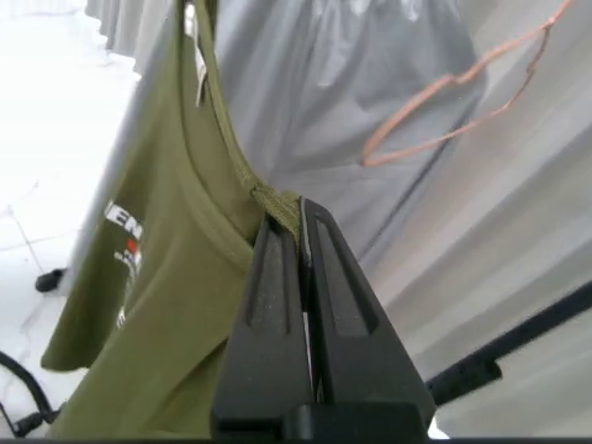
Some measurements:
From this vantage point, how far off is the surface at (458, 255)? 43.4 inches.
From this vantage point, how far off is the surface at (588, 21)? 33.3 inches.
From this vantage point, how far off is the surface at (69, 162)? 52.7 inches.
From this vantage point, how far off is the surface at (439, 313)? 45.3 inches.
